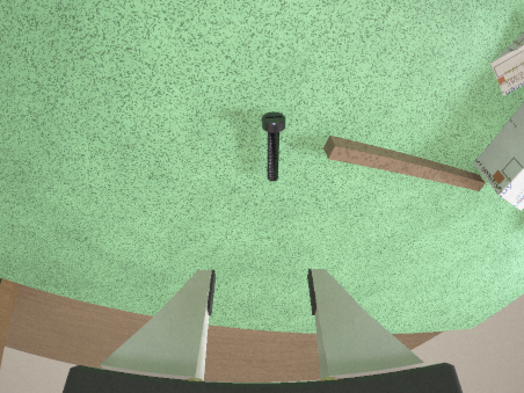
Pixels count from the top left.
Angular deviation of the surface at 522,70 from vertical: 74 degrees
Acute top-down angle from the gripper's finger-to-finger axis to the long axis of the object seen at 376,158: 17 degrees
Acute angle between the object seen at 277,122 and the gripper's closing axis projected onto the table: 90 degrees
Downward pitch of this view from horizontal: 44 degrees
